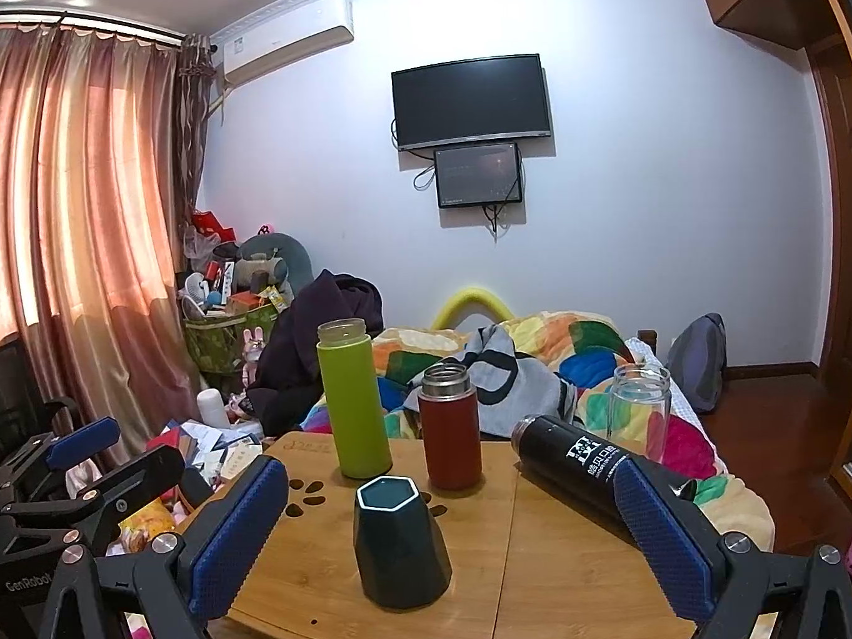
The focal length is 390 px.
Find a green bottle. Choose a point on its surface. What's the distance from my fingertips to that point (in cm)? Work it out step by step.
Where the fingertips would meet: at (452, 458), depth ~ 12.9 cm
Green bottle: at (351, 395), depth ~ 41.1 cm
Ahead = object depth - fingertip depth = 41.1 - 12.9 = 28.2 cm
Right of the fingertips ~ -10.8 cm
Down from the fingertips ~ 1.1 cm
Total distance = sqrt(ahead**2 + right**2 + down**2) = sqrt(28.2**2 + (-10.8)**2 + 1.1**2) = 30.2 cm
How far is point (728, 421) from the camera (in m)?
1.464
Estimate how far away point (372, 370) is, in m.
0.422
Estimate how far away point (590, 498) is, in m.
0.327
